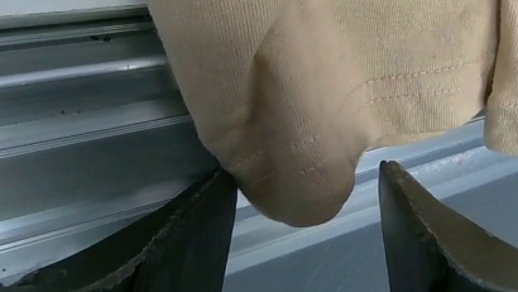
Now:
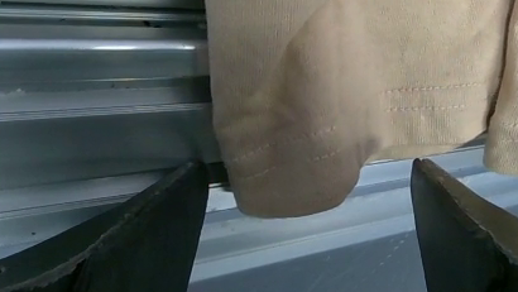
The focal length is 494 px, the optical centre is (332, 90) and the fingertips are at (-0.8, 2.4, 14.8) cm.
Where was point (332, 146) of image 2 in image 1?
[317, 156]
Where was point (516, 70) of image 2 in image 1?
[512, 46]
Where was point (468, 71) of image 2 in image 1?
[456, 51]
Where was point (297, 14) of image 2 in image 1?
[253, 22]
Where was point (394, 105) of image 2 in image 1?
[378, 95]
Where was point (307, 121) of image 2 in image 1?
[288, 134]
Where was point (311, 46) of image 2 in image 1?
[280, 51]
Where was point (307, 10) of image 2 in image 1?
[264, 16]
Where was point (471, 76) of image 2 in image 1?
[461, 56]
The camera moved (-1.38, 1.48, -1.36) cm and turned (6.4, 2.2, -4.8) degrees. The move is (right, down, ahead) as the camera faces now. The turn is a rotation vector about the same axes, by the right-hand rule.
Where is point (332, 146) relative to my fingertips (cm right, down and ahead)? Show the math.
Same point in image 1: (317, 156)
Lens distortion: small
With the camera's turn undone = (317, 156) rotated by (-6.4, -2.2, 4.8) degrees = (290, 211)
Disparity in y = 211 − 146 = 65 px
Pixels from centre = 211 − 90 = 121 px
Depth = (focal length × move down − pixels from centre × move ahead) ÷ disparity = (494 × 1.48 − 121 × (-1.36)) ÷ 65 = (731.12 − (-164.56)) ÷ 65 = 895.68 ÷ 65 = 13.8 cm
Right of the camera = (x − centre x) × depth ÷ focal length = (332 − 332) × 13.8 ÷ 494 = 0.0 cm
Down from the camera = (y − centre y) × depth ÷ focal length = (146 − 90) × 13.8 ÷ 494 = 1.6 cm
Offset = (right, down, depth) − fingertips = (0.0, 1.6, 13.8) − (-0.8, 2.4, 14.8) = (0.8, -0.8, -1.0) cm
Between the fingers? maybe
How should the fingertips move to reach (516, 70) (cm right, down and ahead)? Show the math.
Same point in image 1: (512, 46)
Lens distortion: small
With the camera's turn undone = (512, 46) rotated by (-6.4, -2.2, 4.8) degrees = (491, 116)
Disparity in y = 116 − 70 = 46 px
Pixels from centre = 116 − 90 = 26 px
Depth = (focal length × move down − pixels from centre × move ahead) ÷ disparity = (494 × 1.48 − 26 × (-1.36)) ÷ 46 = (731.12 − (-35.36)) ÷ 46 = 766.48 ÷ 46 = 16.7 cm
Right of the camera = (x − centre x) × depth ÷ focal length = (516 − 332) × 16.7 ÷ 494 = 6.2 cm
Down from the camera = (y − centre y) × depth ÷ focal length = (70 − 90) × 16.7 ÷ 494 = -0.7 cm
Offset = (right, down, depth) − fingertips = (6.2, -0.7, 16.7) − (-0.8, 2.4, 14.8) = (7.0, -3.1, 1.9) cm
Between the fingers? no
